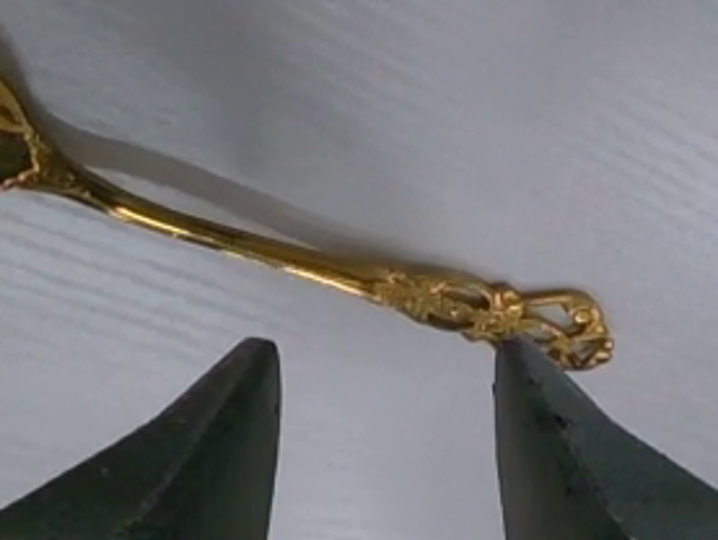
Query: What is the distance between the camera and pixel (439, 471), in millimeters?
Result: I'd say 218 millimeters.
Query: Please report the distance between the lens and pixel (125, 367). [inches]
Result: Estimated at 7.2 inches.
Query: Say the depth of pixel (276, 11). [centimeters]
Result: It's roughly 14.4 centimeters from the lens.
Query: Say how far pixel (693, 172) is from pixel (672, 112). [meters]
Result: Just about 0.014 meters.
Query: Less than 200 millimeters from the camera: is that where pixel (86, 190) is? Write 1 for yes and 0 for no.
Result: 1
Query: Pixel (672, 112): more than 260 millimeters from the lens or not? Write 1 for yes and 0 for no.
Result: 0
